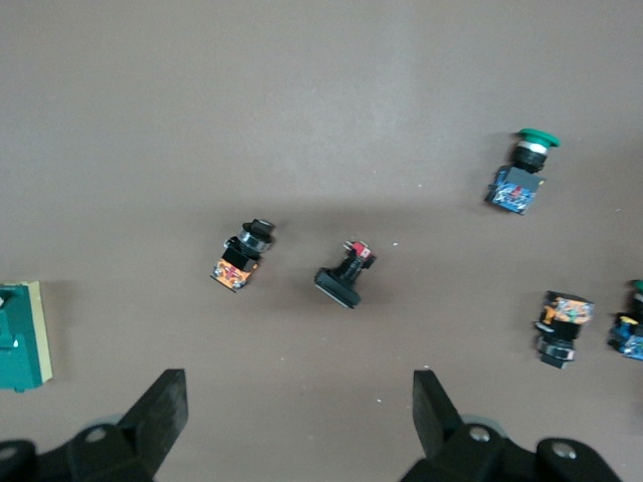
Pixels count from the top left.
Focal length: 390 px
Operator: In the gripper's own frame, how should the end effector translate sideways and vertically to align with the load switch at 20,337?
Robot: 32.1 cm to the left, 7.5 cm down.
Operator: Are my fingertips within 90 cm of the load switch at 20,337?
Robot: Yes.
